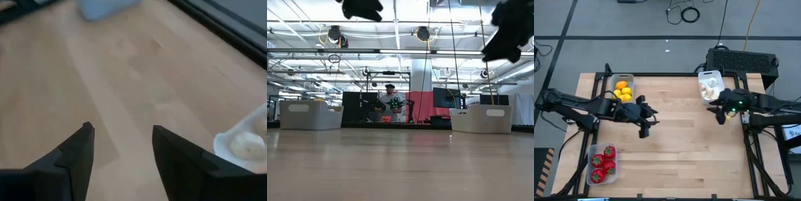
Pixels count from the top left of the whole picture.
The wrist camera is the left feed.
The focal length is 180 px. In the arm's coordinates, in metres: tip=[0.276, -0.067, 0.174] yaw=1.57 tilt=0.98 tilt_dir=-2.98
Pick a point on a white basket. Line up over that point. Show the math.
White basket: pixel (260, 138)
Going straight down, the gripper lands at: (146, 187)
Error right in the picture ~ 0.151 m
Error up in the picture ~ 0.047 m
Picture right, in the arm's axes = (cos(yaw), sin(yaw)) = (cos(1.57), sin(1.57)) = (0.001, 1.000)
Picture up, in the arm's axes = (-sin(yaw), cos(yaw)) = (-1.000, 0.001)
Move = error right * picture right + error up * picture up = 0.151 * (0.001, 1.000) + 0.047 * (-1.000, 0.001) = (-0.047, 0.151) m
Target = tip + move = (0.276, -0.067) + (-0.047, 0.151) = (0.229, 0.084) m
Length of the move = sqrt((-0.047)**2 + 0.151**2) = 0.158 m
Lined up before the move (within 0.02 m)? 0.158 >= 0.02, so no
